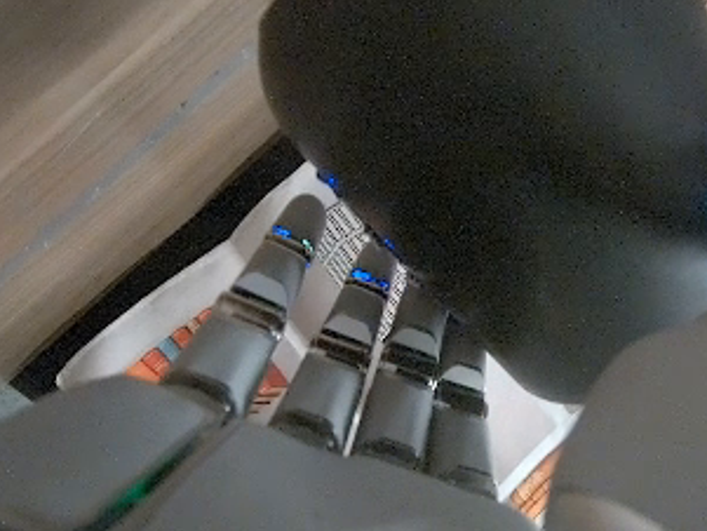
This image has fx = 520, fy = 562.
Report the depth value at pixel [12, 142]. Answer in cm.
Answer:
24.3 cm from the camera.
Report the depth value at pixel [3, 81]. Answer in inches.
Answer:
Somewhere near 8.2 in.
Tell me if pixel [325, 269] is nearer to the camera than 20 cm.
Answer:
no
